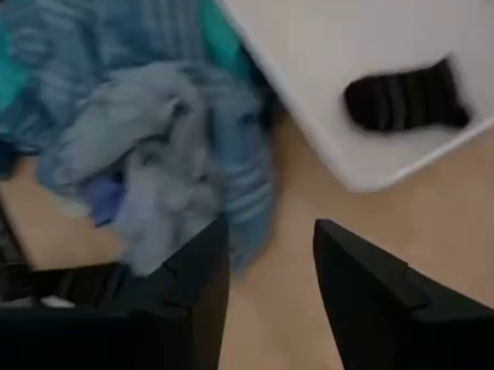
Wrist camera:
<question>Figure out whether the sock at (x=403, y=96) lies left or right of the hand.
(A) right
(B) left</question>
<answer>A</answer>
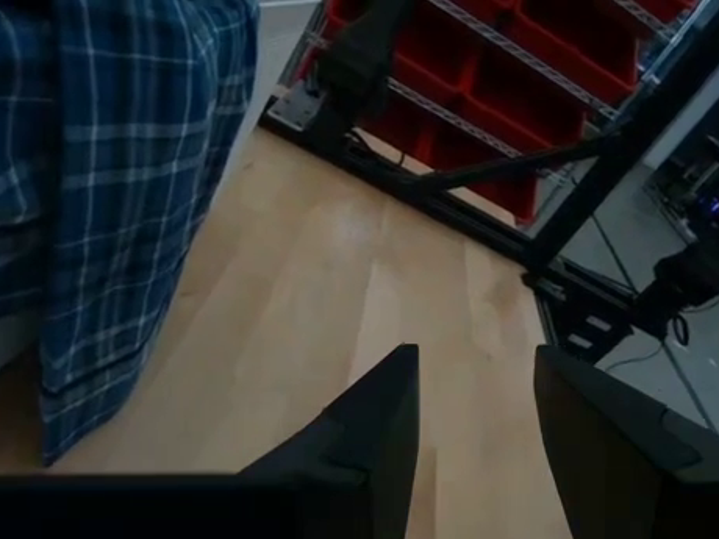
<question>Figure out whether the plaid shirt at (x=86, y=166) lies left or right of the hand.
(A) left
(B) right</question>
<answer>A</answer>
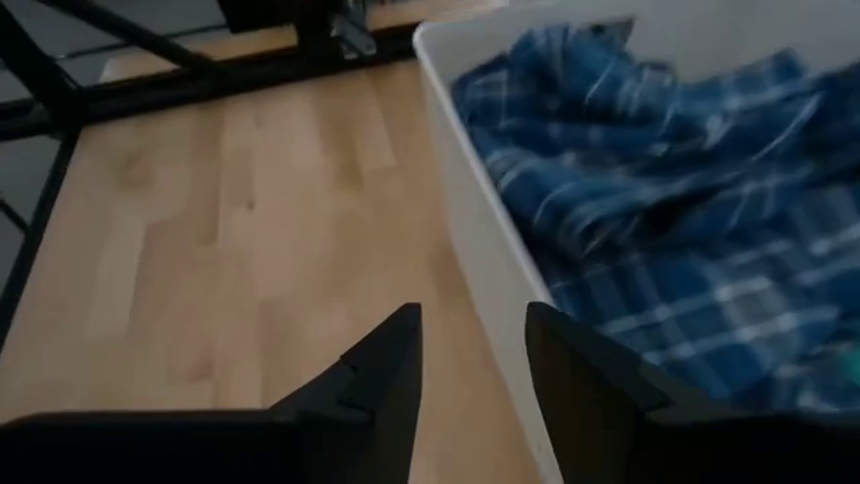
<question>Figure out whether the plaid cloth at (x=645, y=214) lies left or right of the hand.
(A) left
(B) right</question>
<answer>B</answer>
